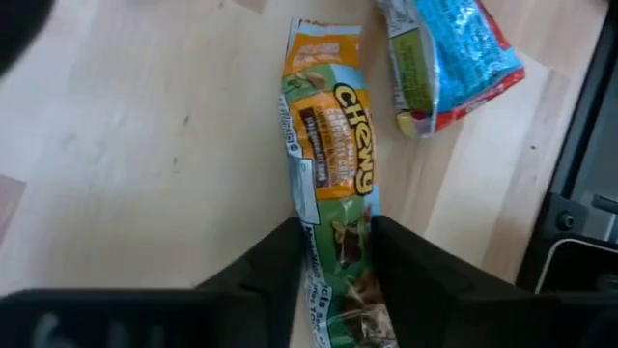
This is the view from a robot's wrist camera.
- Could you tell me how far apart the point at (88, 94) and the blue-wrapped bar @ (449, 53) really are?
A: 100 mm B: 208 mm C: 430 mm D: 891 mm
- A
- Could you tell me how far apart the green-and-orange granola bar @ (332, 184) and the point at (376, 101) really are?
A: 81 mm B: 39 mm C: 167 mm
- B
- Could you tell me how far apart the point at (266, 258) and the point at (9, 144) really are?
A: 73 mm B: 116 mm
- A
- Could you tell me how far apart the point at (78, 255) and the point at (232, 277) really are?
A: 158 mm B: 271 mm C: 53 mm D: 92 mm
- C
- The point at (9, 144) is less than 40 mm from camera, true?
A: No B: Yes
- A
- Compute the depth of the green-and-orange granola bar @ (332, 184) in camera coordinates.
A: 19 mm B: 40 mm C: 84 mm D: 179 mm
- C
